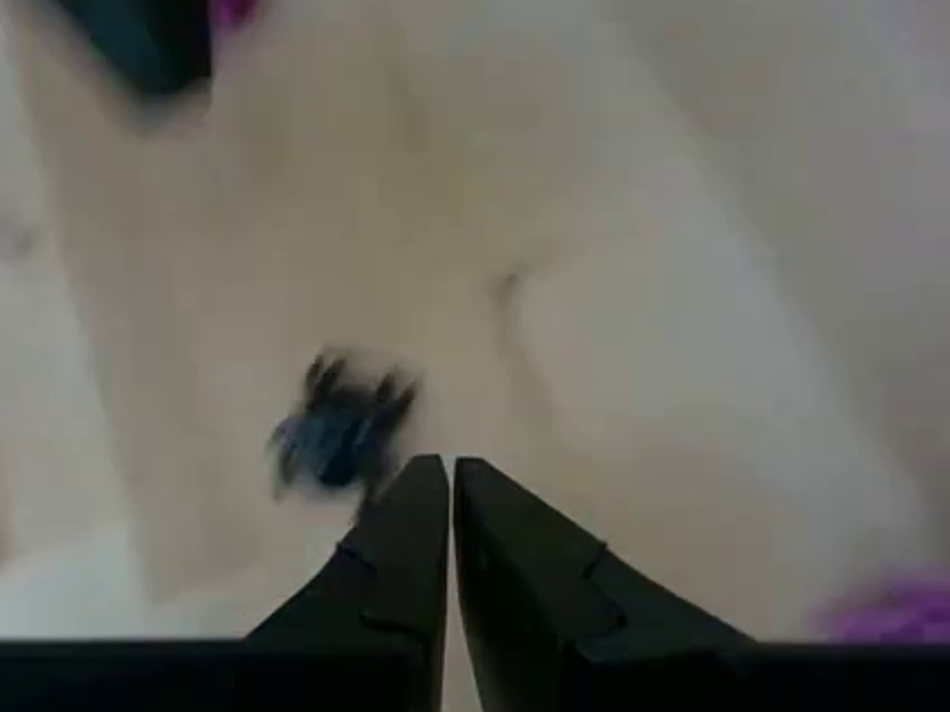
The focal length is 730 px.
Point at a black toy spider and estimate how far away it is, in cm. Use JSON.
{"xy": [335, 436], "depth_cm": 14.3}
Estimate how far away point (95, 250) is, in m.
0.170
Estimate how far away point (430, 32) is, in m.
0.156
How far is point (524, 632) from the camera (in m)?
0.070
